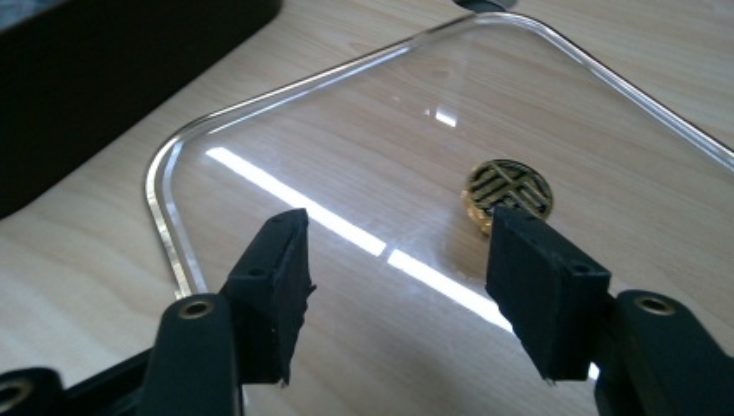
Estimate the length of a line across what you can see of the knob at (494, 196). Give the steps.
Physical size ≈ 3.3 cm
Endpoints: (466, 204), (546, 182)
Size in pixels = √((546 − 466)² + (204 − 182)²) = 83 px
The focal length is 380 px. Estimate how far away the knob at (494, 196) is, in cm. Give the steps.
Distance = focal length × physical size ÷ size in pixels = 380 × 3.3 ÷ 83 = 15.1 cm
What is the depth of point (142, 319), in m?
0.146
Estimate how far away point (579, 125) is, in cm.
19.8
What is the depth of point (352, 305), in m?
0.148
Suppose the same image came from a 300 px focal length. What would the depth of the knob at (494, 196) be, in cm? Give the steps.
Distance = focal length × physical size ÷ size in pixels = 300 × 3.3 ÷ 83 = 11.9 cm
